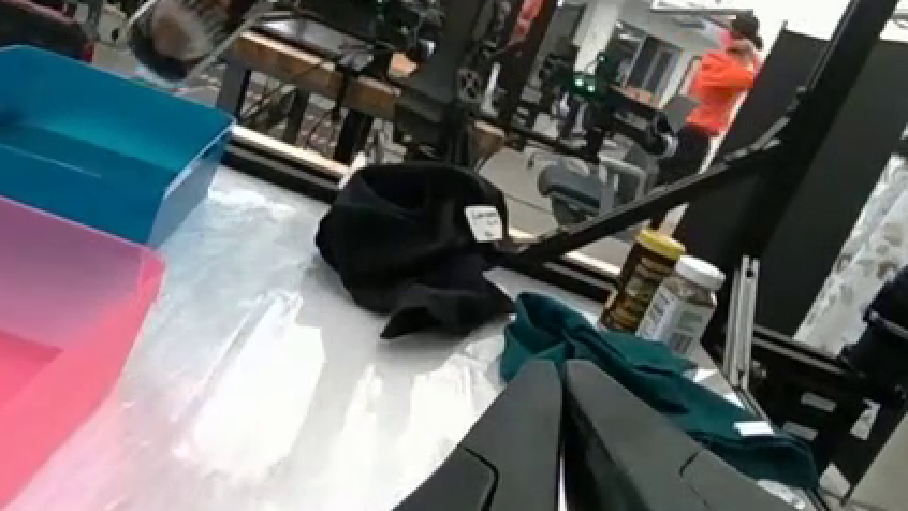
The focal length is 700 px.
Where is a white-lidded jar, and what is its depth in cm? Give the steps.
Position in the image: (679, 312)
Endpoints: (656, 290), (708, 316)
Span in the image = √((708 − 656)² + (316 − 290)²) = 58 px
Physical span ≈ 5.3 cm
Depth = focal length × physical span ÷ span in the image = 700 × 5.3 ÷ 58 = 64.0 cm
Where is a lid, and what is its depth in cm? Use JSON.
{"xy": [694, 269], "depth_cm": 64.0}
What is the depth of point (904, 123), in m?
3.188
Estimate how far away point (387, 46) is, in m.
1.839
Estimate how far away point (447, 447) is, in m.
0.417
